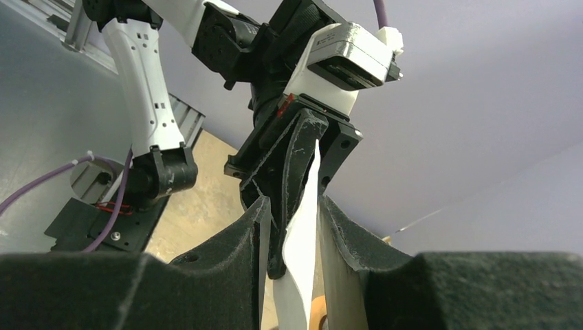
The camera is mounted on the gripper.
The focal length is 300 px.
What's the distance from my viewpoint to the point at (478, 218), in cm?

83.5 cm

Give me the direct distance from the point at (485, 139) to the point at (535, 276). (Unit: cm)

85.1 cm

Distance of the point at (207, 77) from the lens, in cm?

68.8 cm

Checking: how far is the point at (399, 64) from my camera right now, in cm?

63.5 cm

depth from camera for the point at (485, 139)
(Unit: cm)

75.0 cm

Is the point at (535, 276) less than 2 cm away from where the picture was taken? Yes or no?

No

